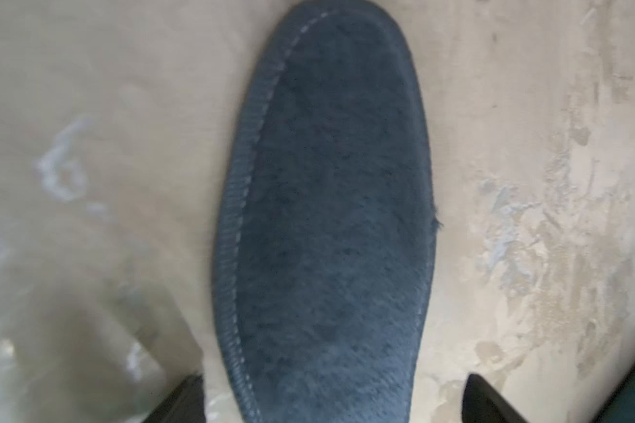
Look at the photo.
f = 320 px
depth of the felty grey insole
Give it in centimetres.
9.1cm
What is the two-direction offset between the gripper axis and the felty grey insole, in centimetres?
left 0.3cm, then up 4.3cm
